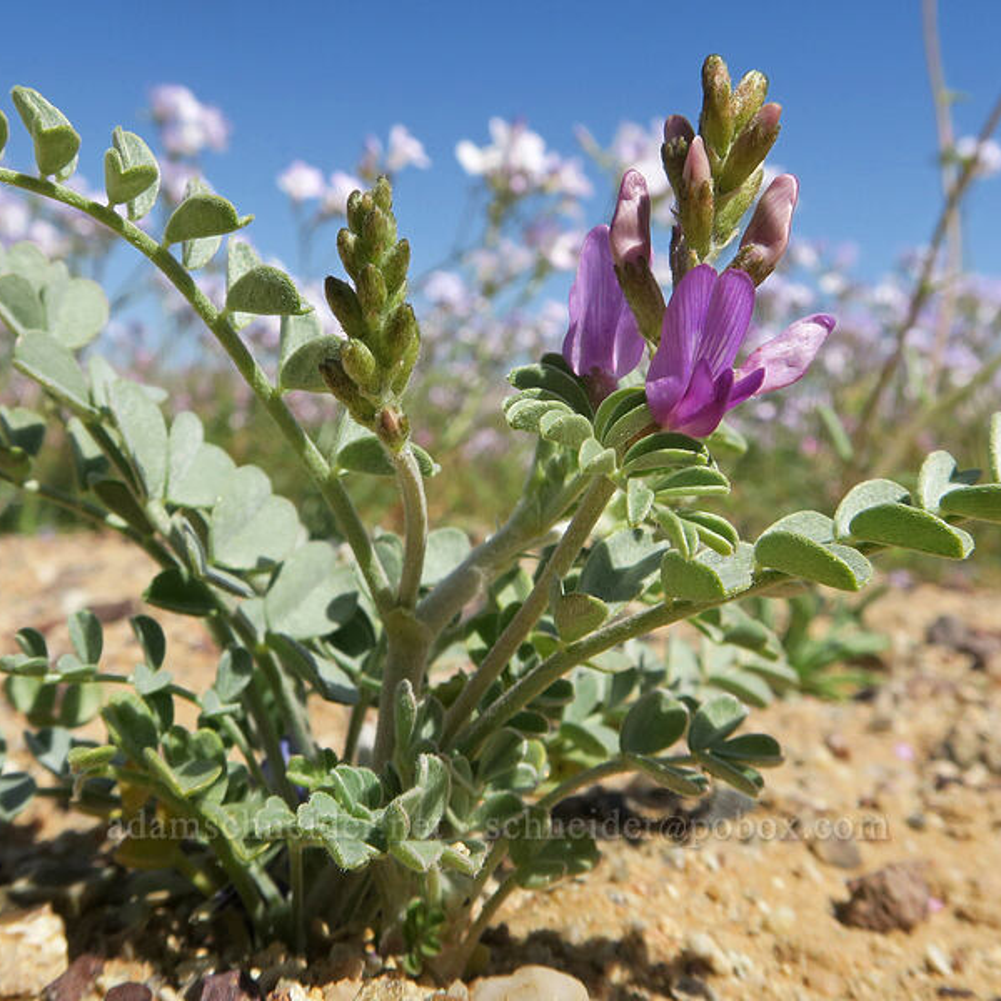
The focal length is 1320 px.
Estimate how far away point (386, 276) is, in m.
0.12
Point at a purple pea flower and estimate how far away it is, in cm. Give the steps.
Location: (714, 352)
Edge pixels: (648, 399), (824, 314)
Size in the image = √((824 − 648)² + (399 − 314)²) = 195 px
True size ≈ 1.7 cm
Depth = focal length × true size ÷ size in the image = 1320 × 1.7 ÷ 195 = 11.5 cm
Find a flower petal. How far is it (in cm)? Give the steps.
Location: (593, 306)
Edge pixels: (584, 374), (601, 226)
Size in the image = √((601 − 584)² + (374 − 226)²) = 149 px
True size ≈ 1.4 cm
Depth = focal length × true size ÷ size in the image = 1320 × 1.4 ÷ 149 = 12.4 cm
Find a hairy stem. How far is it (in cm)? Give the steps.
Location: (533, 603)
Edge pixels: (442, 743), (609, 479)
Size in the image = √((609 − 442)² + (743 − 479)²) = 312 px
True size ≈ 3.0 cm
Depth = focal length × true size ÷ size in the image = 1320 × 3.0 ÷ 312 = 12.7 cm
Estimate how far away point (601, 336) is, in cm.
12.5
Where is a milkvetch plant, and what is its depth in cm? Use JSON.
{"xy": [412, 598], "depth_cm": 13.6}
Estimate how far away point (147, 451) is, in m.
0.14
